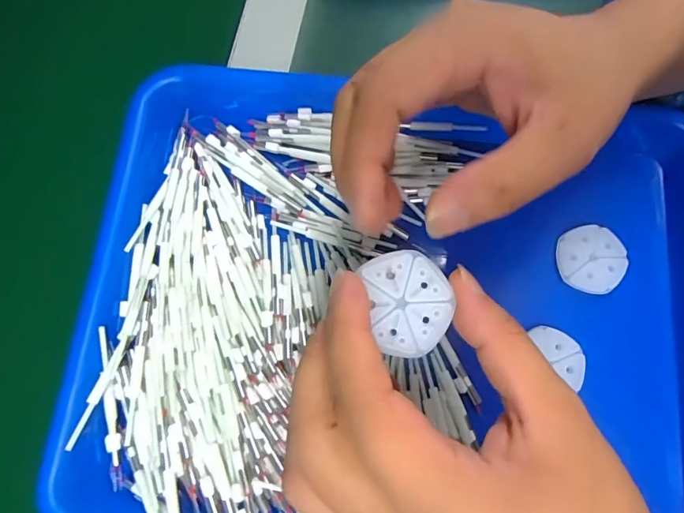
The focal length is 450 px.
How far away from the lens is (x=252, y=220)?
26.3 cm

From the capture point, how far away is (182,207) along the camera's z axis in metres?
0.26

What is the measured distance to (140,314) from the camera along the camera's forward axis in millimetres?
242

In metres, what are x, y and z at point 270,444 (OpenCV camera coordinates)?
(-0.033, 0.089, 0.219)

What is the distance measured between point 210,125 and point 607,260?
0.807ft

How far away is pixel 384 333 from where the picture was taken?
0.536 feet

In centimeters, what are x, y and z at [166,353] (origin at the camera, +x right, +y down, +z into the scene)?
(-8.6, 4.8, 23.5)

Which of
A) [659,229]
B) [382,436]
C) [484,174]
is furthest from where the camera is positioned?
[659,229]

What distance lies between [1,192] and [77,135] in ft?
0.46

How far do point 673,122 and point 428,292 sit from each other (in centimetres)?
20.0

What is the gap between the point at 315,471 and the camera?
0.484 feet

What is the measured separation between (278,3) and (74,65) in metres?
0.39

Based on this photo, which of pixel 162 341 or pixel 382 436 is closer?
pixel 382 436

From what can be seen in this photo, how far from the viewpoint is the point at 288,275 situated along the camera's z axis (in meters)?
0.25

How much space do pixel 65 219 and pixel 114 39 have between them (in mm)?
304

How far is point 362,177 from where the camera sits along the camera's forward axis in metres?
0.17

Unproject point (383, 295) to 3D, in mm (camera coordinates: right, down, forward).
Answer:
(16, 14, 166)

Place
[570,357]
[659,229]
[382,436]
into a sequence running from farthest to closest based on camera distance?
[659,229] > [570,357] > [382,436]

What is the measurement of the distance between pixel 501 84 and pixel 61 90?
0.75 meters

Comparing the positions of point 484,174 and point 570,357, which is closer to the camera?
point 484,174

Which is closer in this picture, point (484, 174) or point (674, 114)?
point (484, 174)

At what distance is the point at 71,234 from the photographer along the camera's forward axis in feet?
2.62

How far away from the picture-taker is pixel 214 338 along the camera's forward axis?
0.784 ft
